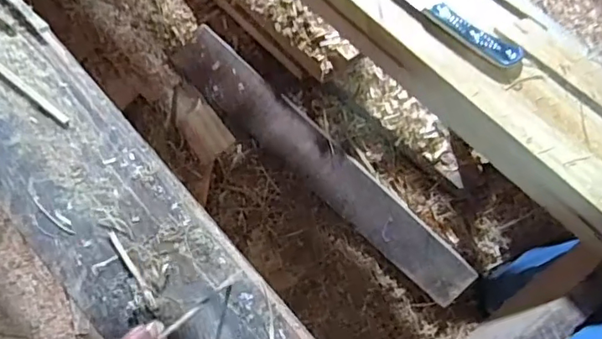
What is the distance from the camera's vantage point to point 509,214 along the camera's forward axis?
0.94m

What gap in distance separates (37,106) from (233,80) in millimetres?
402

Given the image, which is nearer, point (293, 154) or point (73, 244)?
point (73, 244)

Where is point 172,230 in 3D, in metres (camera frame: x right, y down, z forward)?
(-0.118, 0.056, 0.494)

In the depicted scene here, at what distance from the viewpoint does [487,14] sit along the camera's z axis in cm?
51.0

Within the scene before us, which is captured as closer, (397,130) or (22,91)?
(22,91)

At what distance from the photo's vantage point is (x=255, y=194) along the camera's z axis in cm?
94.3

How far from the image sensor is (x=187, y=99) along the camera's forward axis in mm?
915

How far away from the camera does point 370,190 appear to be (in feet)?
2.88

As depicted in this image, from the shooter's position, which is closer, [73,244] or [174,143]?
[73,244]

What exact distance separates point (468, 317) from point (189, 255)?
2.131ft

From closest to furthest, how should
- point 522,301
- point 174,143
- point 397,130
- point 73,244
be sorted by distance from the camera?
point 73,244 → point 522,301 → point 397,130 → point 174,143

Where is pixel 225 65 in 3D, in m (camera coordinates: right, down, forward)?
(-0.125, -0.172, 0.887)

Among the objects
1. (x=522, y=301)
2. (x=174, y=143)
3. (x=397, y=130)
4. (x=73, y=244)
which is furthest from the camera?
(x=174, y=143)

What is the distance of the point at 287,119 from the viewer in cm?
88.7

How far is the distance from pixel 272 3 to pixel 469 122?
393 millimetres

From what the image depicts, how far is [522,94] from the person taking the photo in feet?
1.63

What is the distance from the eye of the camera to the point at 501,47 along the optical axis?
0.49 metres

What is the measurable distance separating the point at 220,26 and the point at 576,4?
2.376ft

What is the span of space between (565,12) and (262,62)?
632 mm

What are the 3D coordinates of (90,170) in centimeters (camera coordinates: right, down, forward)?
(-20.0, 0.1, 51.0)

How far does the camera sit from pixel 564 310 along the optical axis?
53.4cm

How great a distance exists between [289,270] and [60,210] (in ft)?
1.52
